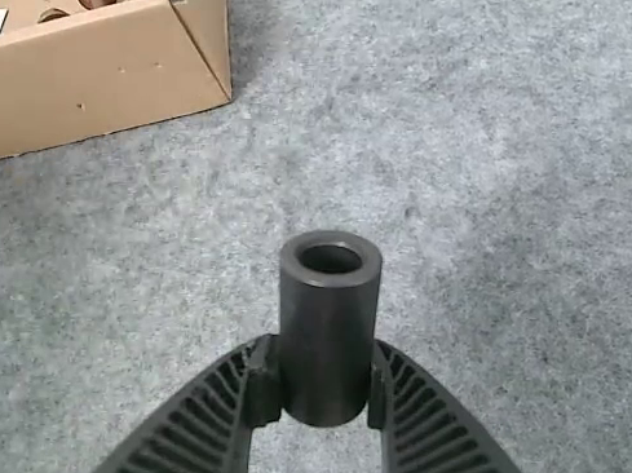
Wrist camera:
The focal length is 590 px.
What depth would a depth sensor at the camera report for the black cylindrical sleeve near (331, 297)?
about 11 cm

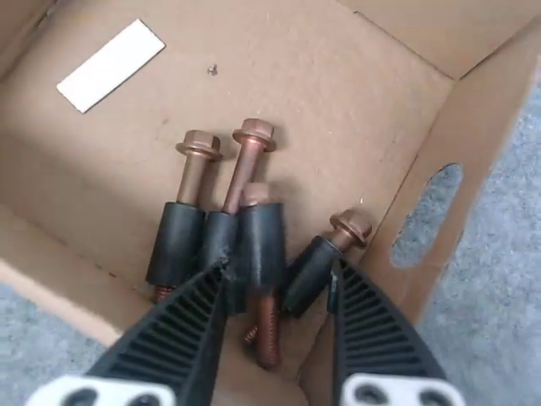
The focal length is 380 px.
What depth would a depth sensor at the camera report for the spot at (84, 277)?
about 13 cm

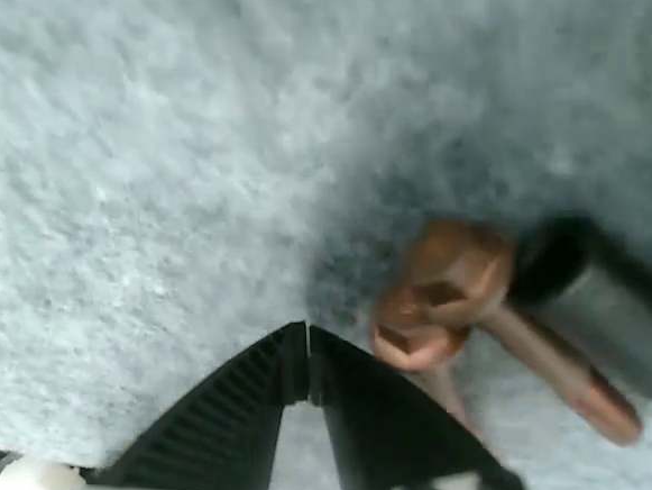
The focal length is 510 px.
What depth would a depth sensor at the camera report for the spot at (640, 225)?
about 9 cm

